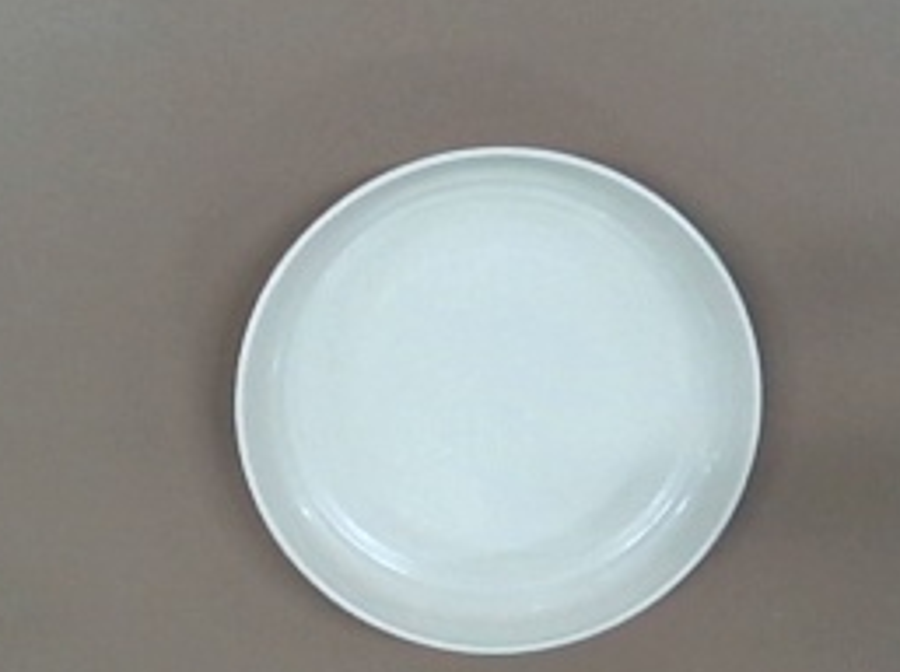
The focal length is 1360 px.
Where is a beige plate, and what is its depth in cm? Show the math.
Position in the image: (502, 393)
Edge pixels: (236, 402), (761, 402)
Apparent size = 761 - 236 = 525 px
Physical size: about 19.8 cm
Depth = focal length * physical size / apparent size = 1360 * 19.8 / 525 = 51.3 cm
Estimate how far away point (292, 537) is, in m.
0.525
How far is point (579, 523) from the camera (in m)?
0.544
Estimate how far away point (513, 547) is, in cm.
54.6
